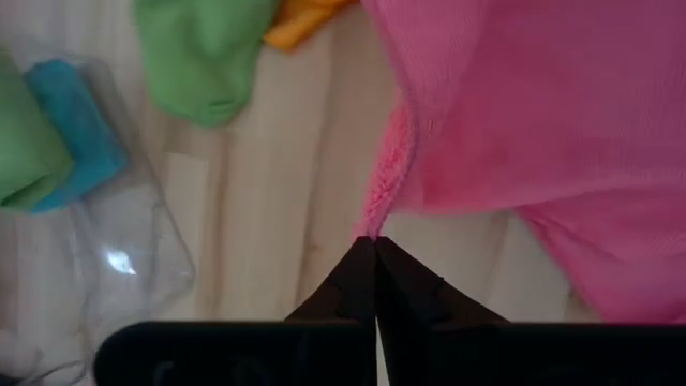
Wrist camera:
please estimate depth for the spot at x=212, y=199
A rough figure will do.
Approx. 28 cm.
depth of the spot at x=462, y=235
A rough figure will do.
Approx. 23 cm.
Let me know the depth of the spot at x=60, y=21. A rough figure will do.
Approx. 29 cm.
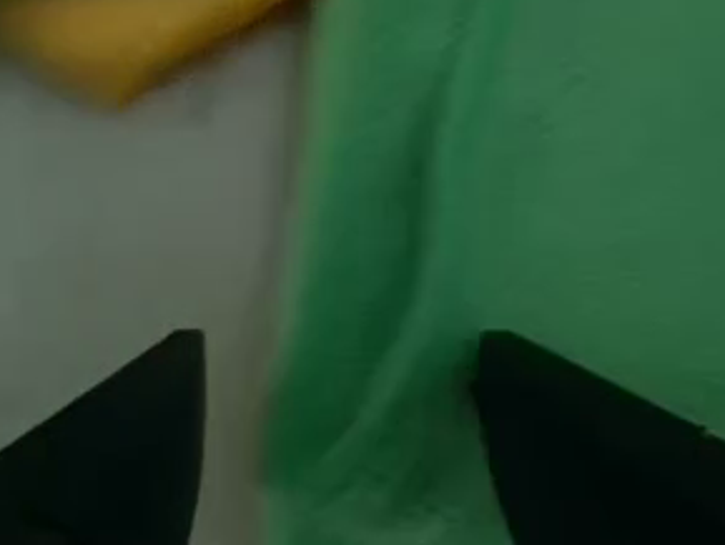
please estimate depth for the spot at x=698, y=43
A rough figure will do.
Approx. 12 cm.
depth of the spot at x=307, y=388
A rough figure will do.
Approx. 11 cm.
Let me know the depth of the spot at x=264, y=119. A rough figure will do.
Approx. 13 cm.
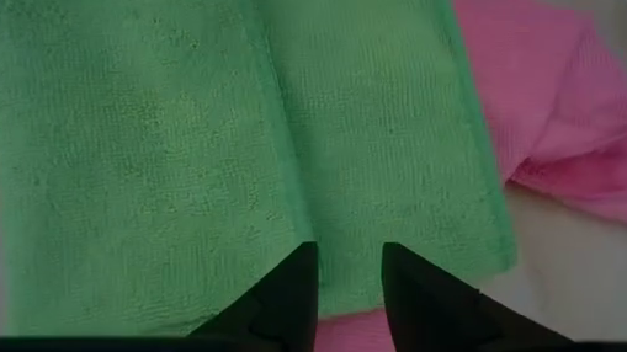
please estimate depth for the spot at x=251, y=216
A rough figure will do.
Approx. 15 cm.
depth of the spot at x=137, y=62
A rough figure will do.
Approx. 16 cm.
Let me know the depth of the spot at x=293, y=155. A rough figure will do.
Approx. 15 cm.
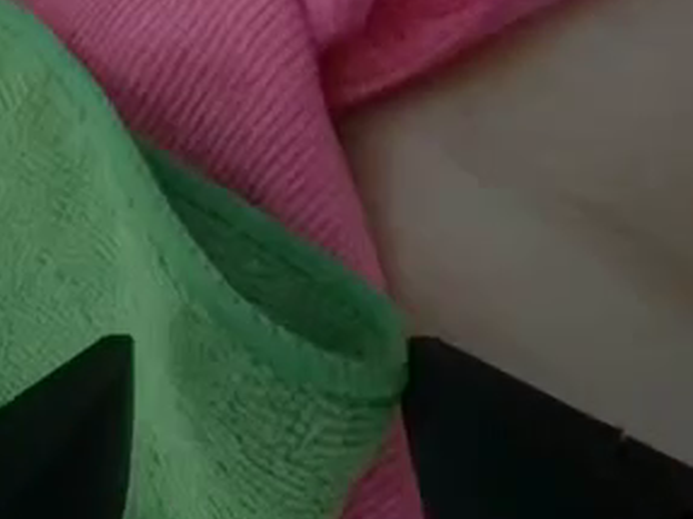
please estimate depth for the spot at x=614, y=409
A rough figure will do.
Approx. 12 cm.
depth of the spot at x=409, y=191
A rough figure will do.
Approx. 13 cm.
Let me know the depth of the spot at x=194, y=129. A rough figure will do.
Approx. 13 cm.
